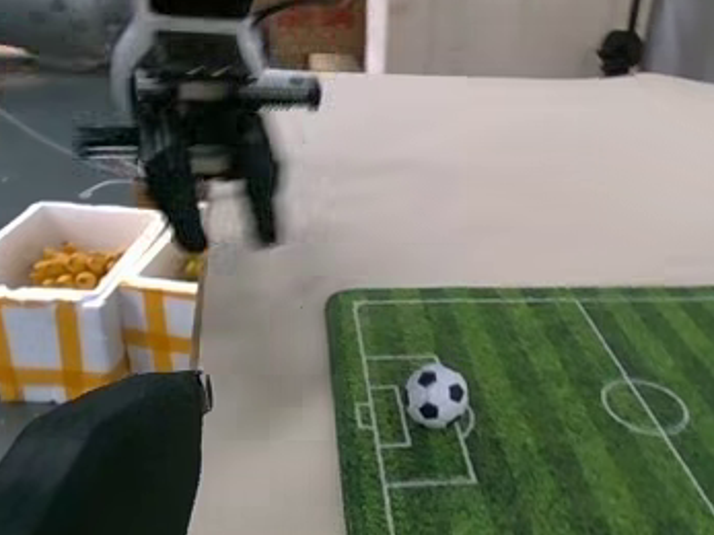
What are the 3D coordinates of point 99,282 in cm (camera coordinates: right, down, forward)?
(-46.4, 3.1, 154.7)

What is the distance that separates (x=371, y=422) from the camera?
28.7 centimetres

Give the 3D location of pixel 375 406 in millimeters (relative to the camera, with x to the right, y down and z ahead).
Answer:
(7, 51, 295)

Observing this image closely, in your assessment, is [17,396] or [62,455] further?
[17,396]

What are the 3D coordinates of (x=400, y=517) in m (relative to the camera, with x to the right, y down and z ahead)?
(0.013, 0.076, 0.242)

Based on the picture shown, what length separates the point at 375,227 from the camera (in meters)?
0.449

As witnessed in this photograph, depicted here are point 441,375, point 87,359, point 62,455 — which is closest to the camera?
point 62,455

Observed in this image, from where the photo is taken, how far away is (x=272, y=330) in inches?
13.71

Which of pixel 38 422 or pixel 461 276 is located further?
pixel 461 276

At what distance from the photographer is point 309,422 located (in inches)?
11.36

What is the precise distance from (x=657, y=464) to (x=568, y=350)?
7.7 centimetres

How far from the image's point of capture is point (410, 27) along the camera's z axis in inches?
48.01

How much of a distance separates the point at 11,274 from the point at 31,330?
0.203 metres

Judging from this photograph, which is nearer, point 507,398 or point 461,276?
point 507,398

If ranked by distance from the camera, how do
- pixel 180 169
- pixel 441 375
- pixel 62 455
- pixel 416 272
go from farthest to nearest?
pixel 416 272 > pixel 180 169 > pixel 441 375 > pixel 62 455

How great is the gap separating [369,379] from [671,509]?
121 mm

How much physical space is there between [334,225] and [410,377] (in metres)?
0.173

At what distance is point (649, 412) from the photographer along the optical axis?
0.293 m

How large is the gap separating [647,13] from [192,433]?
1277 millimetres

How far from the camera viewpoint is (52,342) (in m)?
1.382

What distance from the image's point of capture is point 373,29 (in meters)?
1.270

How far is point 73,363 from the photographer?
139.4 cm

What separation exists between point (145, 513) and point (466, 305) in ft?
0.968
